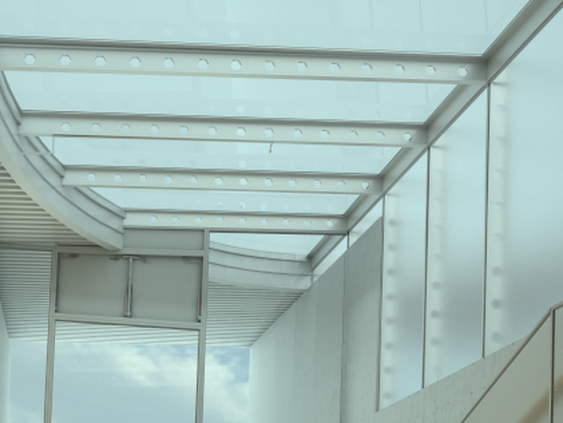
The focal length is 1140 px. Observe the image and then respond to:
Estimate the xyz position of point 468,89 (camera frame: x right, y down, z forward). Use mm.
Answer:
(1785, -1104, 11680)

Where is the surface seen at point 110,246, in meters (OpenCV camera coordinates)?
(-2.23, 0.46, 15.10)

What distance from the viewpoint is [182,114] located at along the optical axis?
12.3m

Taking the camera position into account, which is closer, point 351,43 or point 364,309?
point 351,43

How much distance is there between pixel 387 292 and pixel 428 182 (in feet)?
5.50

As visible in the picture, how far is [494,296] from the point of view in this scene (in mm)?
10333

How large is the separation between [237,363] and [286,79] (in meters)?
4.89

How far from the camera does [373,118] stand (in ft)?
41.3

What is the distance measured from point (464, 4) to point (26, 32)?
12.1 feet

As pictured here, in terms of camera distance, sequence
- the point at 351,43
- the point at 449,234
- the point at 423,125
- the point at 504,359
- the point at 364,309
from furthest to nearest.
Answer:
the point at 364,309 → the point at 423,125 → the point at 449,234 → the point at 351,43 → the point at 504,359

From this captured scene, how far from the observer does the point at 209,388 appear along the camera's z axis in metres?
15.0

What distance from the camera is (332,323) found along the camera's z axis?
15.6m

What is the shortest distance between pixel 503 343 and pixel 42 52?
4.73 metres

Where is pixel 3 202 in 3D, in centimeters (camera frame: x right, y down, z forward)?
(-321, -9, 1341)

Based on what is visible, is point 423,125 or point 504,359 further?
point 423,125

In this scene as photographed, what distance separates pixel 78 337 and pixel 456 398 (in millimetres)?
5918

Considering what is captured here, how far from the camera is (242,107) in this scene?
12.1 meters

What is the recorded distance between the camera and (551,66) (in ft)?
32.1

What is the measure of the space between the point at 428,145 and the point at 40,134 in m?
4.08

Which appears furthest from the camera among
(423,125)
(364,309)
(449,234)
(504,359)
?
(364,309)

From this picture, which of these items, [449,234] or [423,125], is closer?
[449,234]

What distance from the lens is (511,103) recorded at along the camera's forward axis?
10560mm

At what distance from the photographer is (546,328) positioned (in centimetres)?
526
